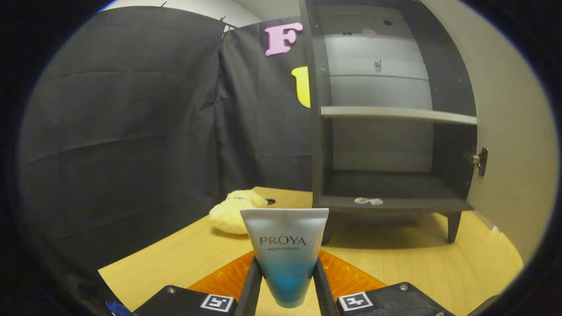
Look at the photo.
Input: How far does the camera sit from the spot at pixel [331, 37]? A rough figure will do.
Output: approximately 51 centimetres
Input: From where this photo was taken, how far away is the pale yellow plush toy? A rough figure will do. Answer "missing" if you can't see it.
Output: approximately 43 centimetres
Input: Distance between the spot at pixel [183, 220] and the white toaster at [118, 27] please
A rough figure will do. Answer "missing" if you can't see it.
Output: missing
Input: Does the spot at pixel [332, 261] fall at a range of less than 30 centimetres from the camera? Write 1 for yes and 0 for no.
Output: 1
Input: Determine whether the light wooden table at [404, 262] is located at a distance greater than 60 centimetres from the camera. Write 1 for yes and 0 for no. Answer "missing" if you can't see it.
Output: 0
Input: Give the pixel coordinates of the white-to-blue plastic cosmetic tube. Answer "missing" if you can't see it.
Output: [285, 256]
